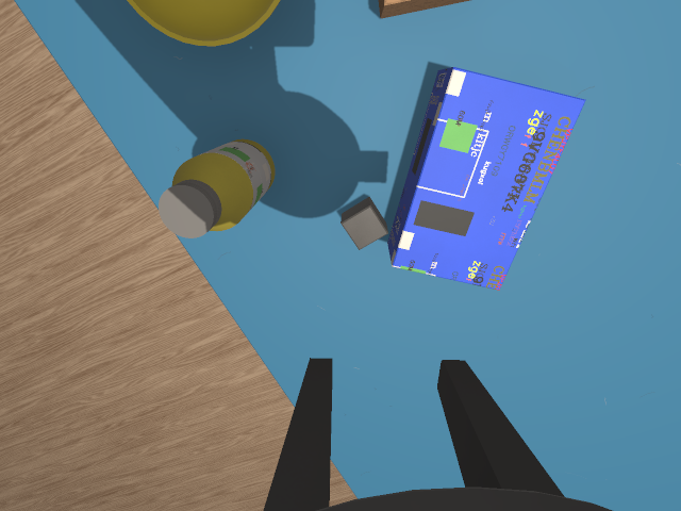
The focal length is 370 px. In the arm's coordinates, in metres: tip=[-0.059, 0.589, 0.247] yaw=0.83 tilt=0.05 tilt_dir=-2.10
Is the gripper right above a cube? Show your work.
Cube: pixel (364, 224)
Where the gripper would land: (368, 193)
Gap right in the picture ≈ -0.003 m
Gap up in the picture ≈ -0.018 m
Picture right, in the arm's axes = (cos(yaw), sin(yaw)) = (cos(0.83), sin(0.83)) = (0.675, 0.738)
Picture up, in the arm's axes = (-sin(yaw), cos(yaw)) = (-0.738, 0.675)
Move = gap right · picture right + gap up · picture up = -0.003 · (0.675, 0.738) + (-0.018) · (-0.738, 0.675) = (0.011, -0.014) m
Target = tip + move = (-0.059, 0.589) + (0.011, -0.014) = (-0.048, 0.575) m
Distance to move = √(0.011² + (-0.014)²) = 0.018 m
Lined up (within 0.02 m)? 0.018 < 0.02, so yes
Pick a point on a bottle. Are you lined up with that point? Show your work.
Bottle: pixel (216, 188)
Where the gripper would land: (368, 193)
Gap right in the picture ≈ -0.090 m
Gap up in the picture ≈ 0.027 m
Picture right, in the arm's axes = (cos(yaw), sin(yaw)) = (cos(0.83), sin(0.83)) = (0.675, 0.738)
Picture up, in the arm's axes = (-sin(yaw), cos(yaw)) = (-0.738, 0.675)
Move = gap right · picture right + gap up · picture up = -0.090 · (0.675, 0.738) + 0.027 · (-0.738, 0.675) = (-0.081, -0.048) m
Target = tip + move = (-0.059, 0.589) + (-0.081, -0.048) = (-0.140, 0.541) m
Distance to move = √((-0.081)² + (-0.048)²) = 0.094 m
Lined up (within 0.02 m)? 0.094 ≥ 0.02, so no
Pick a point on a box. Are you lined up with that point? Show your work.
Box: pixel (478, 176)
Where the gripper would land: (368, 193)
Gap right in the picture ≈ 0.072 m
Gap up in the picture ≈ 0.028 m
Picture right, in the arm's axes = (cos(yaw), sin(yaw)) = (cos(0.83), sin(0.83)) = (0.675, 0.738)
Picture up, in the arm's axes = (-sin(yaw), cos(yaw)) = (-0.738, 0.675)
Move = gap right · picture right + gap up · picture up = 0.072 · (0.675, 0.738) + 0.028 · (-0.738, 0.675) = (0.028, 0.072) m
Target = tip + move = (-0.059, 0.589) + (0.028, 0.072) = (-0.031, 0.661) m
Distance to move = √(0.028² + 0.072²) = 0.077 m
Lined up (within 0.02 m)? 0.077 ≥ 0.02, so no
